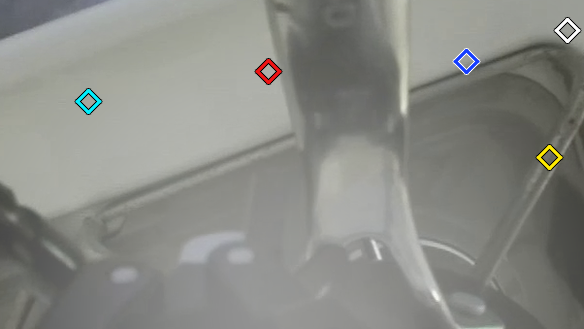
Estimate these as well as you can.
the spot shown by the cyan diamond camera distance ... 27 cm.
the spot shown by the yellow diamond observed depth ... 26 cm.
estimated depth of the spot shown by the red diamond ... 28 cm.
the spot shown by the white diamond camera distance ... 28 cm.
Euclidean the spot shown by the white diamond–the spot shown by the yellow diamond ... 6 cm.
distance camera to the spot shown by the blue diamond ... 28 cm.
